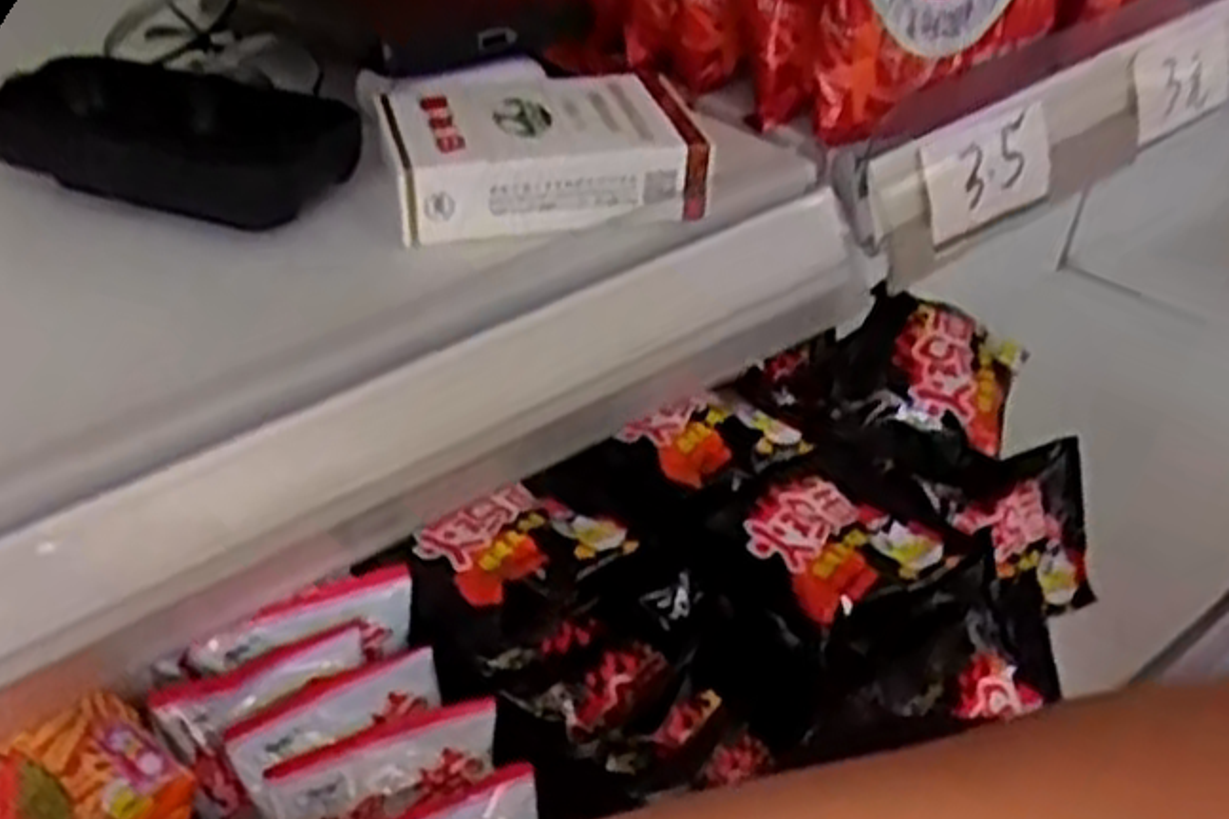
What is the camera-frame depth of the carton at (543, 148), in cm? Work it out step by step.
Edge pixels: (393, 166), (706, 135)
Real span across the line of sight ~ 9.1 cm
Span in pixels = sqrt((706 - 393)**2 + (166 - 135)**2) = 315 px
Focal length ~ 1340 px
Distance from the camera = focal length * real span / span in pixels = 1340 * 9.1 / 315 = 38.7 cm
